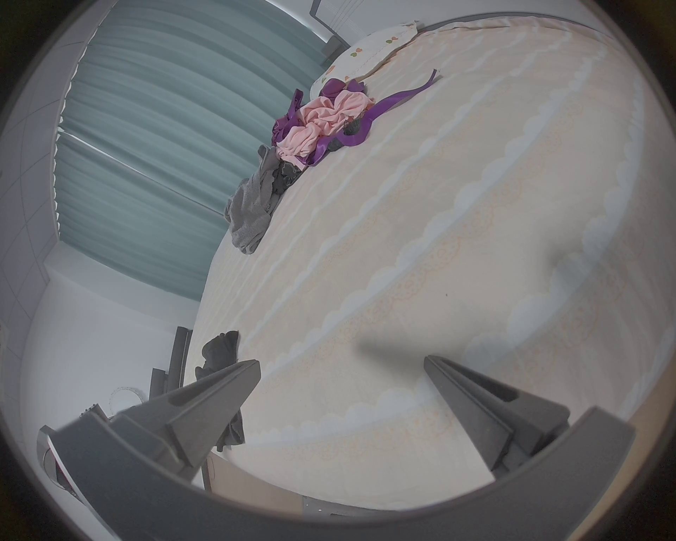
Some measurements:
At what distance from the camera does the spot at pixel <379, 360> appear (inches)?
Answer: 4.3 inches
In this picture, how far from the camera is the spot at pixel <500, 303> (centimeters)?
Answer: 7.1 centimeters
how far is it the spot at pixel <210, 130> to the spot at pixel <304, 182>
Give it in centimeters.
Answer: 145.4 centimeters
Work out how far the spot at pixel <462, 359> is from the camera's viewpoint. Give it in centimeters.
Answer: 7.5 centimeters
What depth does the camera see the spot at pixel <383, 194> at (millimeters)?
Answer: 161 millimeters
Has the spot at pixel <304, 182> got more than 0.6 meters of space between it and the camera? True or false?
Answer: false
